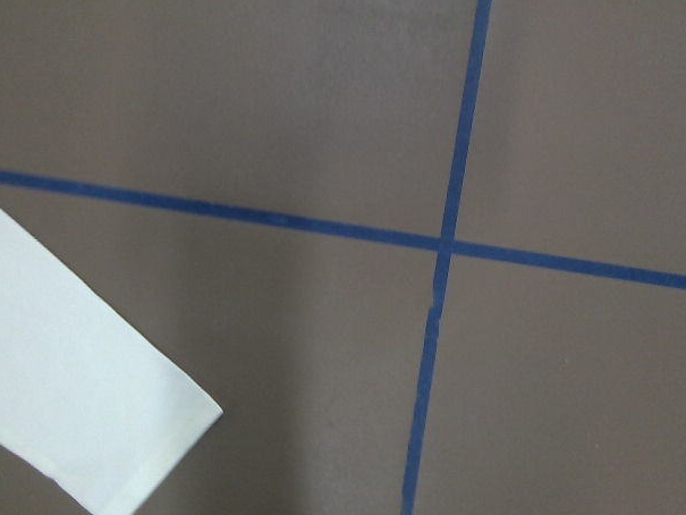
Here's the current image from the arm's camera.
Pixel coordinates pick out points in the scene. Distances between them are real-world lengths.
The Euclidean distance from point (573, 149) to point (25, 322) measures 41.2 cm.
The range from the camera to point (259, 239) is 37.6 cm.
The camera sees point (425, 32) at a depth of 37.3 cm.
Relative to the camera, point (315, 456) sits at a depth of 37.7 cm.
